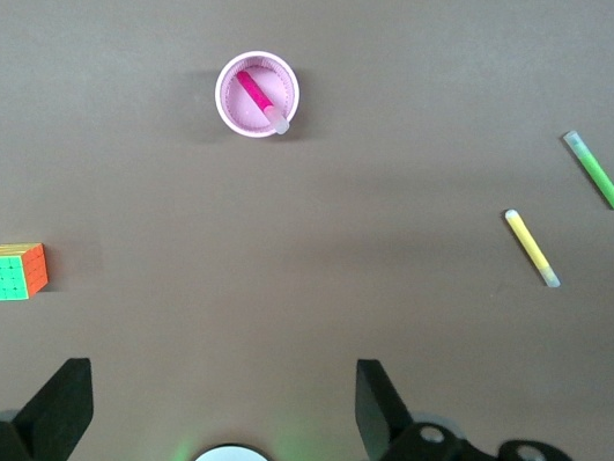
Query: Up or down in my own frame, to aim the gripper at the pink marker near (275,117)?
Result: Up.
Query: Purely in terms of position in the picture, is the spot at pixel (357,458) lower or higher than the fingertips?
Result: Lower.
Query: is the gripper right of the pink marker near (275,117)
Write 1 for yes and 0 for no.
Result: 0
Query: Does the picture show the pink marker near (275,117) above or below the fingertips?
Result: Above.
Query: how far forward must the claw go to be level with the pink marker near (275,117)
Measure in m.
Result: Approx. 0.330 metres.
